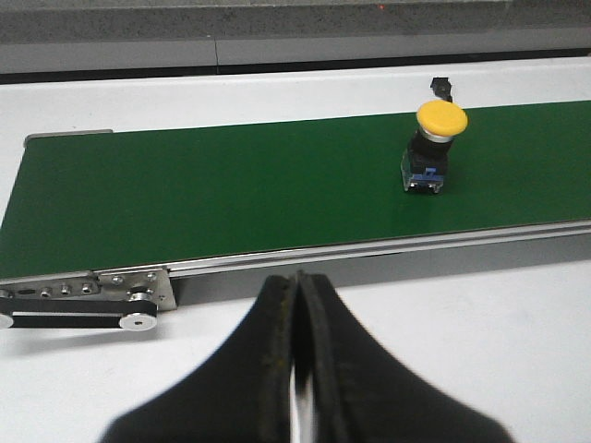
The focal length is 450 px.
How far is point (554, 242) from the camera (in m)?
0.45
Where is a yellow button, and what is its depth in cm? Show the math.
Location: (440, 117)
Edge pixels: (417, 111), (467, 125)
Apparent size = sqrt((467 - 417)^2 + (125 - 111)^2) = 52 px
Physical size: about 3.9 cm
Depth = focal length * physical size / apparent size = 450 * 3.9 / 52 = 33.8 cm
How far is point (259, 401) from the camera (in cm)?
6.3
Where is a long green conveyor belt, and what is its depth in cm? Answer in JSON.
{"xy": [126, 198], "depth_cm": 37.7}
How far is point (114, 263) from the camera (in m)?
0.34
